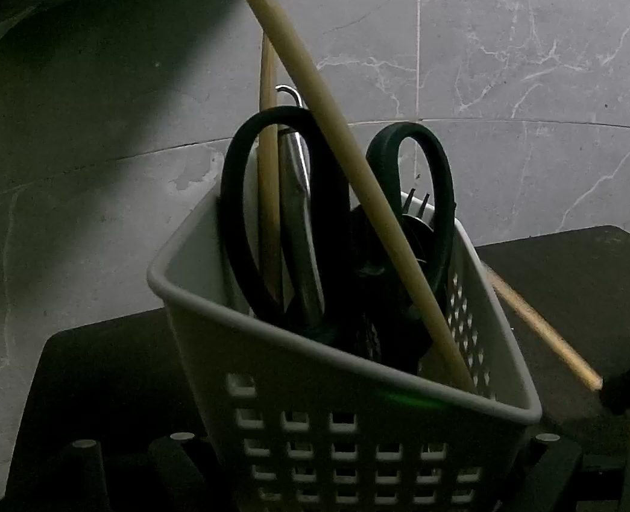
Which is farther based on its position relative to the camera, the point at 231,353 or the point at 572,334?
the point at 572,334

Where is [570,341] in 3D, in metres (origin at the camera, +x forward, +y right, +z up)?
(0.308, 0.198, -0.064)

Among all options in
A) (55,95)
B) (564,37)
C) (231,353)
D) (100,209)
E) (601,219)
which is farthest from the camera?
(601,219)

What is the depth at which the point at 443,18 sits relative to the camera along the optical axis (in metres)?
0.352

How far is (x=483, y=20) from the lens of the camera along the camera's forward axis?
36.1 cm

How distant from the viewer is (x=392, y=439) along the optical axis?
0.267 ft

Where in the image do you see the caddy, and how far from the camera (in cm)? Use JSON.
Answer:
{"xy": [349, 436], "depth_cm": 8.2}

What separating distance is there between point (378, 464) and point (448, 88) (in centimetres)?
37.5

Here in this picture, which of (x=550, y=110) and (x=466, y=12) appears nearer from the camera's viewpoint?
(x=466, y=12)

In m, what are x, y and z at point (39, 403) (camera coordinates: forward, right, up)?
(0.285, -0.214, -0.104)

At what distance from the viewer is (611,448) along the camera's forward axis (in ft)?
0.696

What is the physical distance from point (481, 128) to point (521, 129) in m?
0.051

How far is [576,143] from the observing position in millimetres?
447

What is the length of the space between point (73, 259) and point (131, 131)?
0.394 ft

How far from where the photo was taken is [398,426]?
0.264ft

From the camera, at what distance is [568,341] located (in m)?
0.308

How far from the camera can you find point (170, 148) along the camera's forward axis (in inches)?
13.53

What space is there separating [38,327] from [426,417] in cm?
40.3
